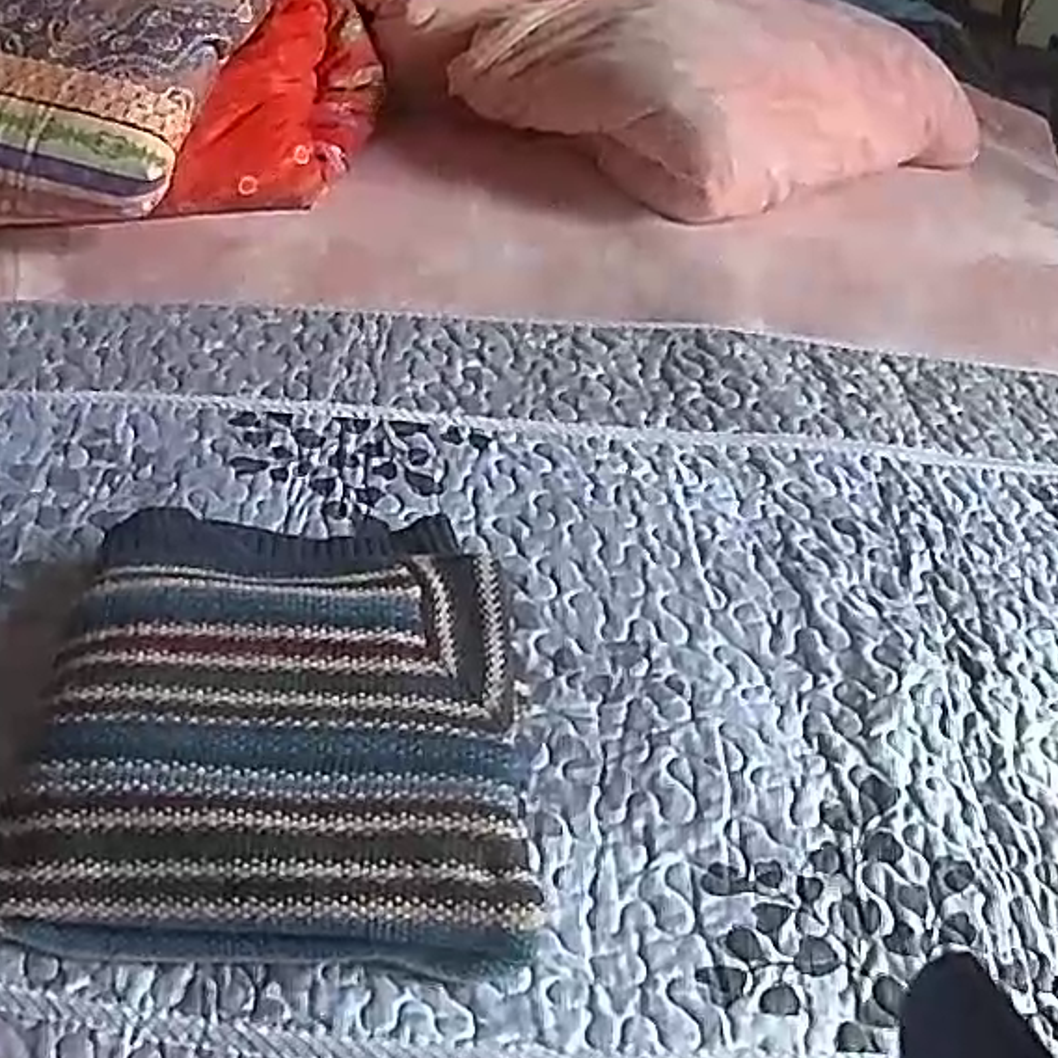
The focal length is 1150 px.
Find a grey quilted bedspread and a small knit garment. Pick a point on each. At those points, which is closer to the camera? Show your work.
Grey quilted bedspread: pixel (898, 654), depth: about 64.9 cm
Small knit garment: pixel (278, 764), depth: about 51.8 cm
Compare the depths: 51.8 < 64.9
Closer to the camera: small knit garment
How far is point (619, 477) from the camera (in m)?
0.77
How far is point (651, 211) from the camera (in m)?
1.09
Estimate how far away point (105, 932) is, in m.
0.49
